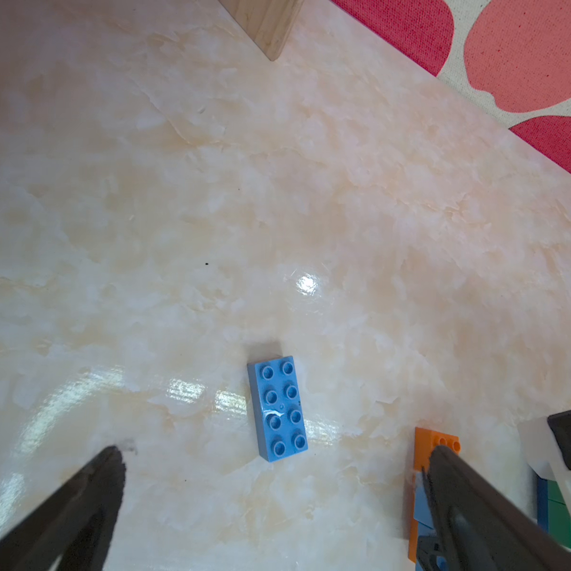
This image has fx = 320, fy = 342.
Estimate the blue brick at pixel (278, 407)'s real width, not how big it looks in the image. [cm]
3.5cm.
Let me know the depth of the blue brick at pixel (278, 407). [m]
0.230m.
